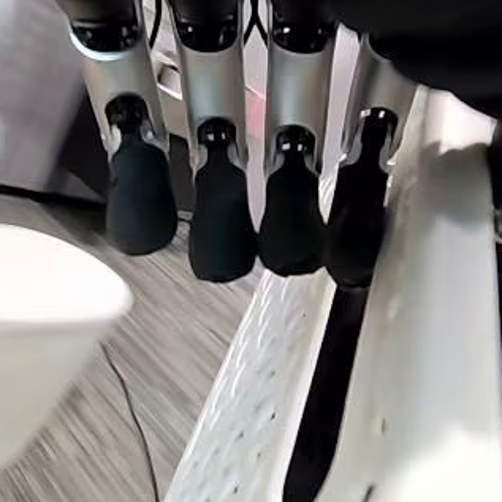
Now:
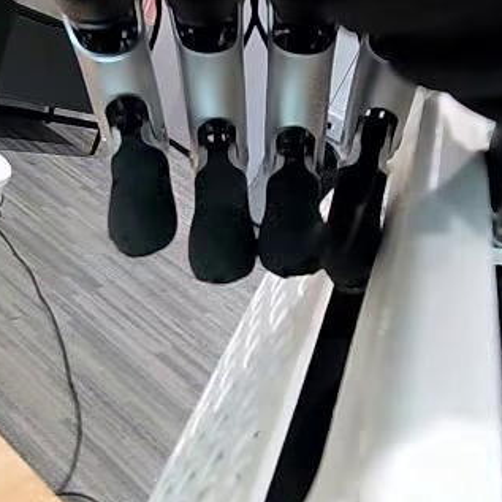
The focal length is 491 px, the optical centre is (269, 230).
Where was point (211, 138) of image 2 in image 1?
moved
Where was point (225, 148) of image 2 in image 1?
moved
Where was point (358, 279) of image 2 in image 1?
on the gripper
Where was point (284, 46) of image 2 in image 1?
on the gripper
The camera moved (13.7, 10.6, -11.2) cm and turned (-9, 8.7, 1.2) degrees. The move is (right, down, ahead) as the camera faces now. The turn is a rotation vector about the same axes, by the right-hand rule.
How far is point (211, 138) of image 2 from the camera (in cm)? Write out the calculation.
In image 1: it moved, so can't triangulate
Depth by eye ~ 12.1 cm
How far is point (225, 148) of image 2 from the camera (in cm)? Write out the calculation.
In image 1: it moved, so can't triangulate
Depth by eye ~ 12.1 cm
